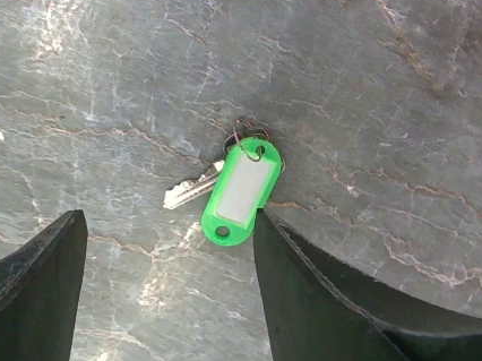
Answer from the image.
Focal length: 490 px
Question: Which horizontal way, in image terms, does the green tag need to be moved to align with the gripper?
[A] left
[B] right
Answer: A

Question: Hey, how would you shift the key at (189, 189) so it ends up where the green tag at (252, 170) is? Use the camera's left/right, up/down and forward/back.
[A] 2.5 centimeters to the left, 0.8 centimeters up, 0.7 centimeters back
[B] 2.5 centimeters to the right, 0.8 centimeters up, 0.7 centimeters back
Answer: B

